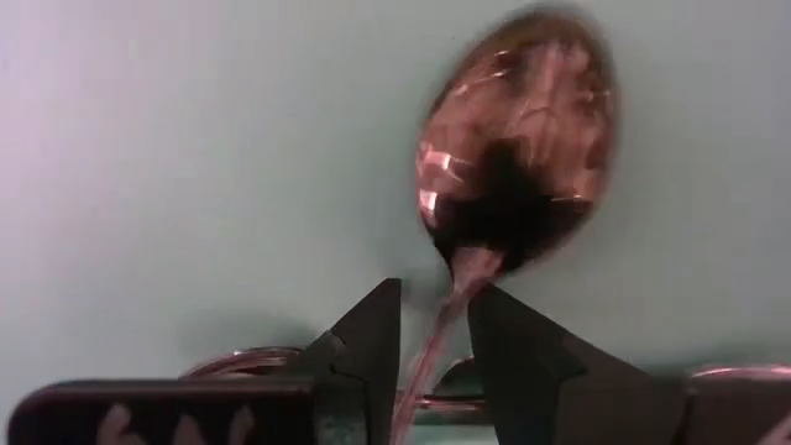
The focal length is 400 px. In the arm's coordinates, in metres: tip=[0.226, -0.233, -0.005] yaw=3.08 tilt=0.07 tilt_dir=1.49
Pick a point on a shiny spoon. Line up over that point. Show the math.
Shiny spoon: pixel (519, 141)
Where the gripper would land: (435, 293)
Error right in the picture ≈ 0.016 m
Error up in the picture ≈ 0.043 m
Picture right, in the arm's axes = (cos(yaw), sin(yaw)) = (cos(3.08), sin(3.08)) = (-0.998, 0.062)
Picture up, in the arm's axes = (-sin(yaw), cos(yaw)) = (-0.062, -0.998)
Move = error right * picture right + error up * picture up = 0.016 * (-0.998, 0.062) + 0.043 * (-0.062, -0.998) = (-0.019, -0.042) m
Goal = tip + move = (0.226, -0.233) + (-0.019, -0.042) = (0.207, -0.275) m
Length of the move = sqrt((-0.019)^2 + (-0.042)^2) = 0.046 m
Lined up before the move (within 0.02 m)? 0.046 >= 0.02, so no
